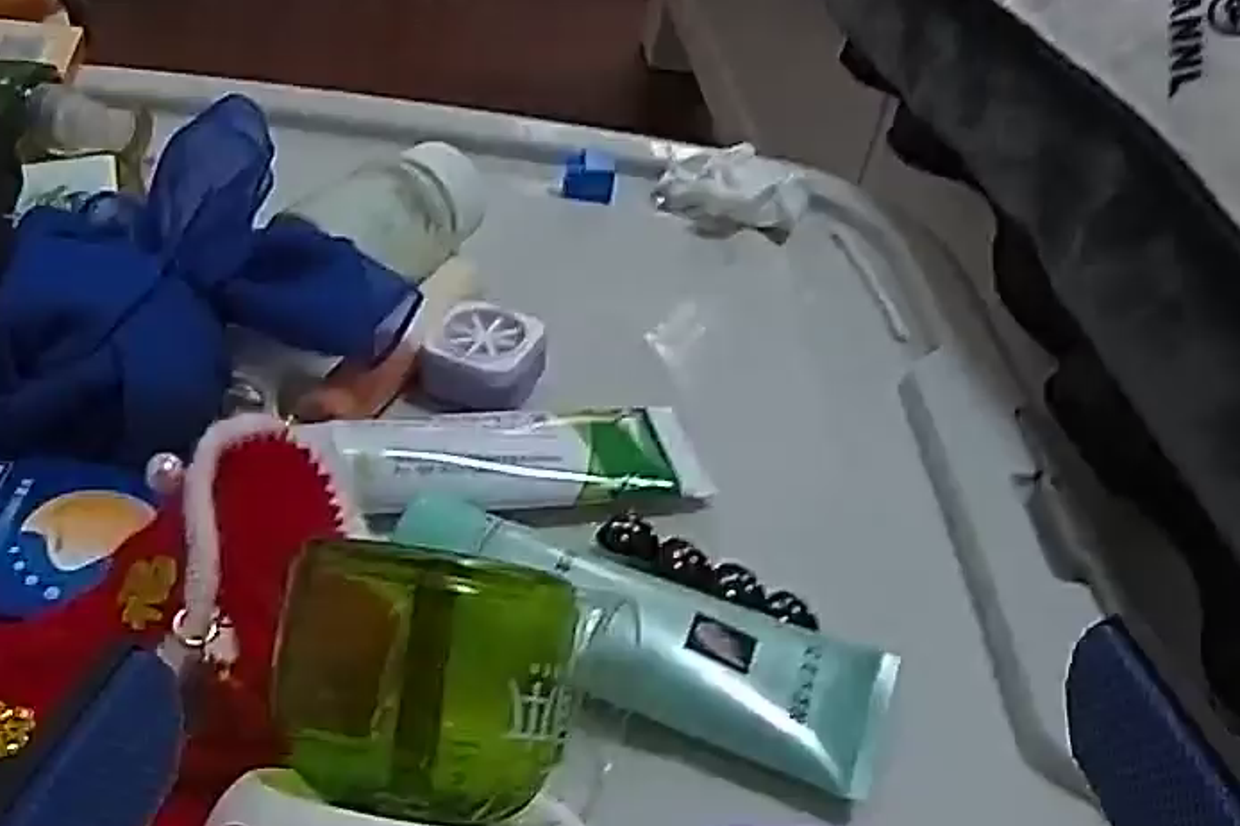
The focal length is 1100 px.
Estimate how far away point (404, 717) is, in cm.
14.7
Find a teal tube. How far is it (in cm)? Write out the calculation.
Location: (788, 699)
Endpoints: (614, 706), (659, 580)
Size in the image = √((659 − 614)² + (706 − 580)²) = 134 px
Physical size ≈ 3.0 cm
Depth = focal length × physical size ÷ size in the image = 1100 × 3.0 ÷ 134 = 24.6 cm
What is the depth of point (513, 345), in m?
0.318
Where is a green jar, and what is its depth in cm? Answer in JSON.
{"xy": [420, 699], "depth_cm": 14.7}
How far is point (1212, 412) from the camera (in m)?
0.281
